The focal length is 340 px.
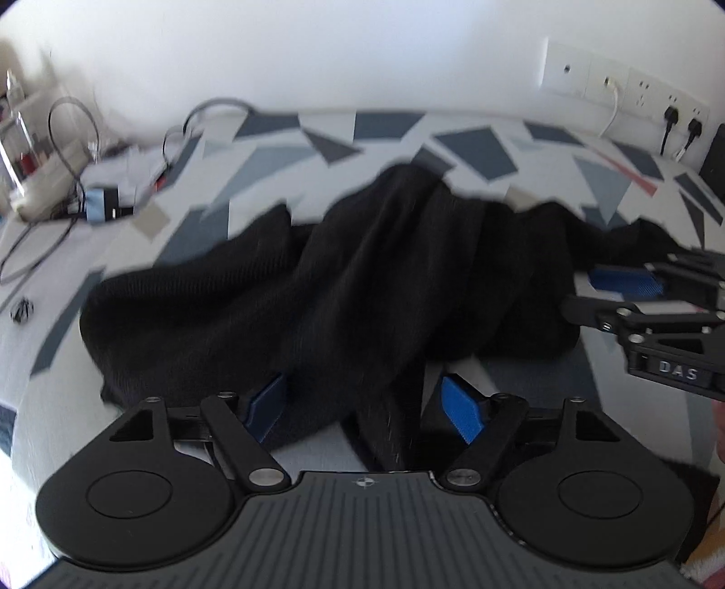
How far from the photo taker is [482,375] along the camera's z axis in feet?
0.65

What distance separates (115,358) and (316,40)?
487 millimetres

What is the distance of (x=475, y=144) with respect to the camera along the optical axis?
1.298 ft

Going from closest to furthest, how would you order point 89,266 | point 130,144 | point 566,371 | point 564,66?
1. point 566,371
2. point 89,266
3. point 564,66
4. point 130,144

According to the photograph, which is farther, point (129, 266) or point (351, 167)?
point (351, 167)

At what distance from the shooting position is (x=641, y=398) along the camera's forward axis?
174 millimetres

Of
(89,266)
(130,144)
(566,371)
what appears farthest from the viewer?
(130,144)

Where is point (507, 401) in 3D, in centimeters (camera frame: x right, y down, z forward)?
(4.4, 3.2, 9.4)

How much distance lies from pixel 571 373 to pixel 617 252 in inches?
5.13

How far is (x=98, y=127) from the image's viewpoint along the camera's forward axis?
458 millimetres

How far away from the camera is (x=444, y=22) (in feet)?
1.17

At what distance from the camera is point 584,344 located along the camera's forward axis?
8.07 inches

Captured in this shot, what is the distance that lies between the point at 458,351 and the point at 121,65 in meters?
0.69

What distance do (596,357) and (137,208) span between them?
0.55 meters

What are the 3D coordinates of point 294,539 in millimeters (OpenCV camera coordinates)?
(-11, 39, 43)

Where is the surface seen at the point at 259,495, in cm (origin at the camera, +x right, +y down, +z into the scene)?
(-1.9, 3.7, 5.3)

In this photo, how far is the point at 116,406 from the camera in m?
0.19

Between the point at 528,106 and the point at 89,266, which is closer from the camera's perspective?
the point at 89,266

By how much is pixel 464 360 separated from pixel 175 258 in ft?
0.93

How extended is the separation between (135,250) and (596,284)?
0.46 metres

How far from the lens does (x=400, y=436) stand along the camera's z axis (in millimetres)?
154

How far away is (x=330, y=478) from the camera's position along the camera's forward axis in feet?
0.20

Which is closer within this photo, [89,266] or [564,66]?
[89,266]
